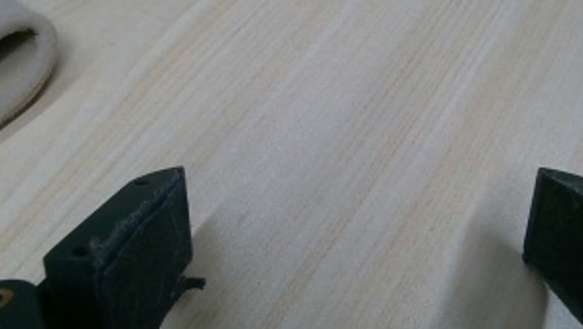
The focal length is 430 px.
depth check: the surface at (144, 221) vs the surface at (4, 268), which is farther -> surface at (4, 268)
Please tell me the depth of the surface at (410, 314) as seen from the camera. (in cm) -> 9.5
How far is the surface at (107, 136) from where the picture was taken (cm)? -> 12.3
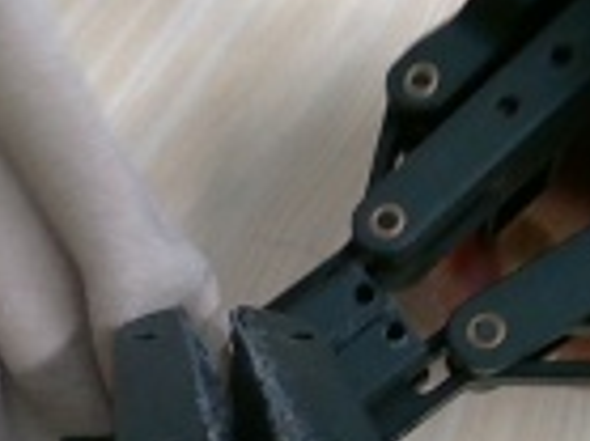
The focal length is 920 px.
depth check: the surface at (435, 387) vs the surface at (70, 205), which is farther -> surface at (435, 387)
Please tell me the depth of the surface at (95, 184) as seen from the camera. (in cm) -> 11.1
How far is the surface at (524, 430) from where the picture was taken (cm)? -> 20.0
